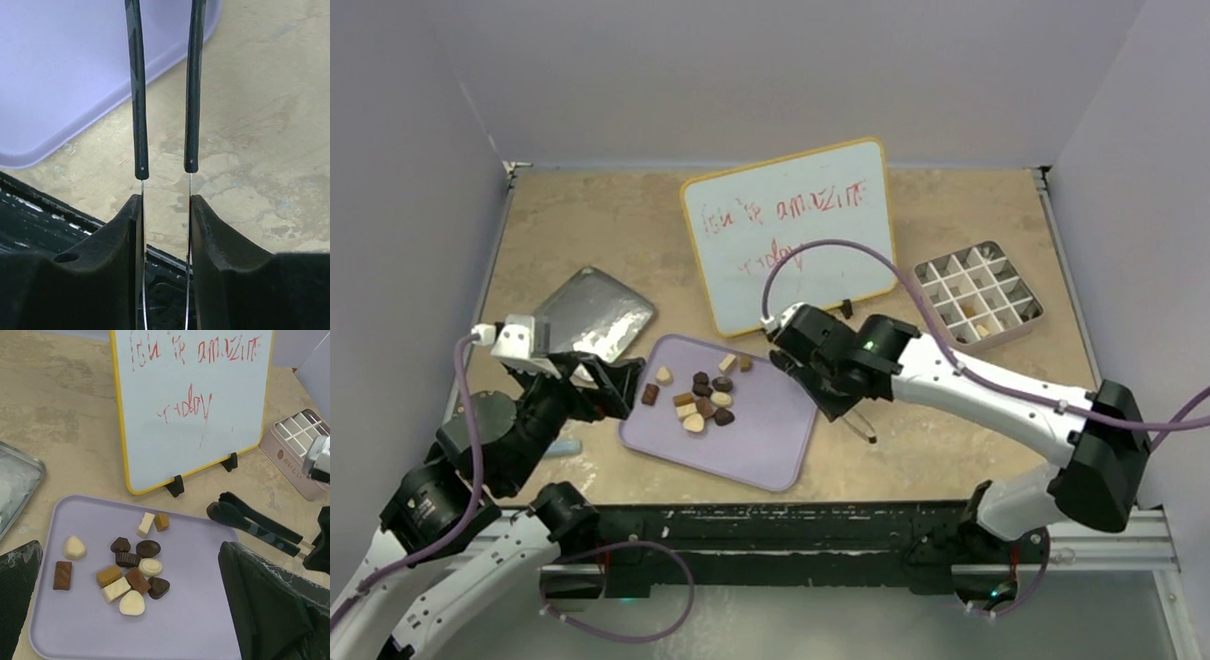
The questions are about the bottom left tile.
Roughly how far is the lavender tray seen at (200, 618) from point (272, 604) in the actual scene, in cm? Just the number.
35.2

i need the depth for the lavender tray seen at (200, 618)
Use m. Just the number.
0.422

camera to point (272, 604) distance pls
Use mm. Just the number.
100

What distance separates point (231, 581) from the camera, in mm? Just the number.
142

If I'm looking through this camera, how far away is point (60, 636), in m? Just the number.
0.345

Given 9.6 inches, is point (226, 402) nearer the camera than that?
No.

